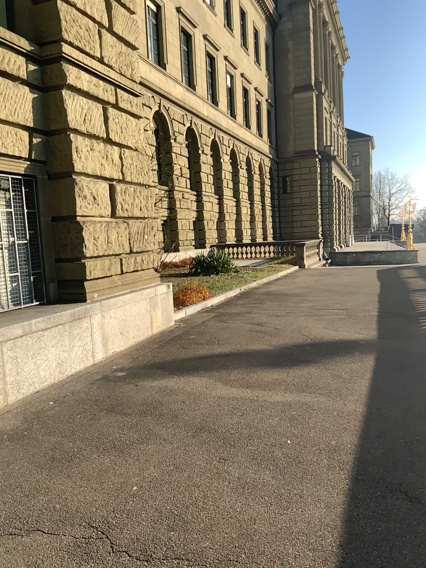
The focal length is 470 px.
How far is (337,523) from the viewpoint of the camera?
2.47 m

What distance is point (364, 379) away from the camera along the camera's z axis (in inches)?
184

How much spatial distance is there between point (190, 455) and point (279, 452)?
610 mm

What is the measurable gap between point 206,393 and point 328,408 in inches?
43.5

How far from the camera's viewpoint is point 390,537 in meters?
2.37

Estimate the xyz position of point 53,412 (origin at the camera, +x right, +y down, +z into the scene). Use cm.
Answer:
(-134, 114, 397)

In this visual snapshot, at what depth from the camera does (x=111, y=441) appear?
3.43m

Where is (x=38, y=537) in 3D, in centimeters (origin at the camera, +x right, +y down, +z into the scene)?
(-89, 132, 240)

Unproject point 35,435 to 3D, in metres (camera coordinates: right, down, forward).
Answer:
(-1.33, 1.18, 3.56)

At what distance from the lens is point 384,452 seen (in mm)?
3238

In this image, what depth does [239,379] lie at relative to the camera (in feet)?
15.4

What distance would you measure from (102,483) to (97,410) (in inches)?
46.3

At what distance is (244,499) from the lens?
2701mm

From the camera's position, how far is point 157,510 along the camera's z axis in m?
2.60

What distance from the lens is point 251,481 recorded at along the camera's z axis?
114 inches
